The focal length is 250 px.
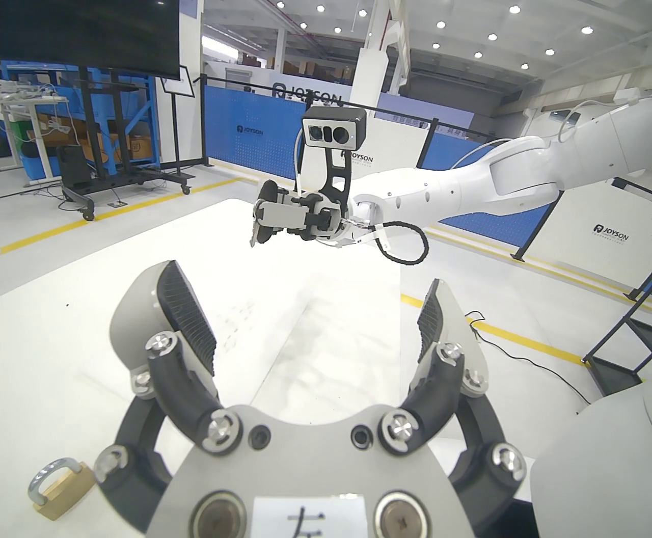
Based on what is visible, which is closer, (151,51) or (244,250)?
(244,250)

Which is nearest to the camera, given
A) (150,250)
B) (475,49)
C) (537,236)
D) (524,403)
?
(150,250)

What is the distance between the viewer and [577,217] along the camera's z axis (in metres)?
2.56

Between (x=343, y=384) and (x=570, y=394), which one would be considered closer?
(x=343, y=384)

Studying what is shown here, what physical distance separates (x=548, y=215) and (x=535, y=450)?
269.3 centimetres

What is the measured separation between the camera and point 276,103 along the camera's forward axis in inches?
115.24

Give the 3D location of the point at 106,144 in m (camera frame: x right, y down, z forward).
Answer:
(-2.076, -1.224, 2.247)

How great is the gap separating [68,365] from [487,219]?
3.55 m

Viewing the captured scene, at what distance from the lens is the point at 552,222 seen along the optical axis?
8.791 ft

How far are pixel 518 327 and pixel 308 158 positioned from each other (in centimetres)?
284.5

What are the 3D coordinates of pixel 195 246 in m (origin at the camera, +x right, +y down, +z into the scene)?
(-0.272, -0.052, 0.539)

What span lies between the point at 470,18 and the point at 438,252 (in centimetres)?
483.5

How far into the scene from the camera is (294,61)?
540.0 centimetres

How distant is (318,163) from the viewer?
123.42 inches

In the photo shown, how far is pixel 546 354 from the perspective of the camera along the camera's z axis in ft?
5.17

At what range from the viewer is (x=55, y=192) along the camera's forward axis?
6.593 feet

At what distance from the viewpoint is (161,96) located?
2.47 meters

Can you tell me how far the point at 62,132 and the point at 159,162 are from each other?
880 mm

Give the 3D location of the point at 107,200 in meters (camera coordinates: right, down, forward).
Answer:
(-1.886, -0.619, 2.084)

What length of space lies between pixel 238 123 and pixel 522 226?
149.39 inches

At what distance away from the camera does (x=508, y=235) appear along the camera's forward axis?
112.81 inches

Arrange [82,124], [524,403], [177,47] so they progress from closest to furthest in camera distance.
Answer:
[524,403] < [177,47] < [82,124]

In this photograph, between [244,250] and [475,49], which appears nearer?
[244,250]
